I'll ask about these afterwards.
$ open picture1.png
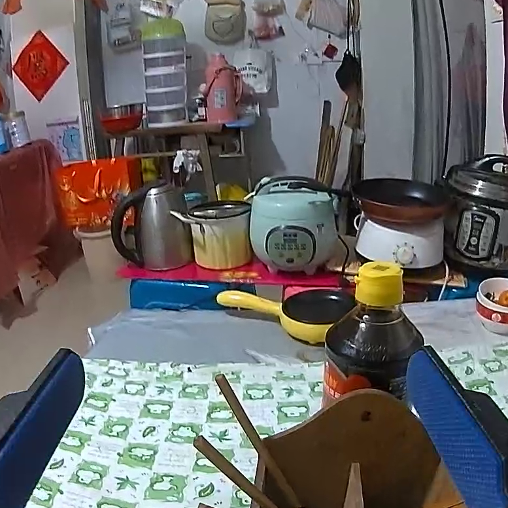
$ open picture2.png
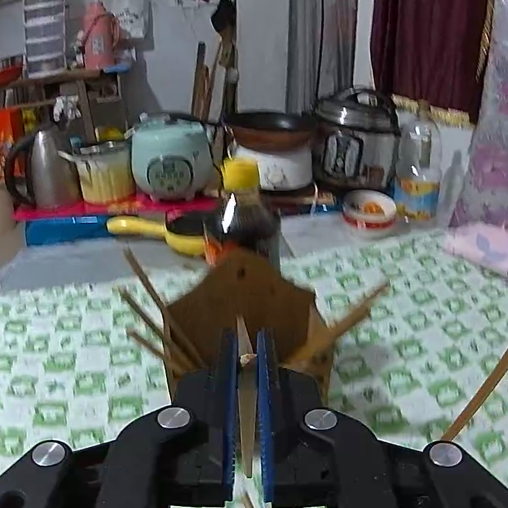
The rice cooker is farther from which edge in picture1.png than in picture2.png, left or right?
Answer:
Left
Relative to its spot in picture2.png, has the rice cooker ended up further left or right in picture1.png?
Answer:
Right
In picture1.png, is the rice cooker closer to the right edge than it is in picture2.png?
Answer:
Yes
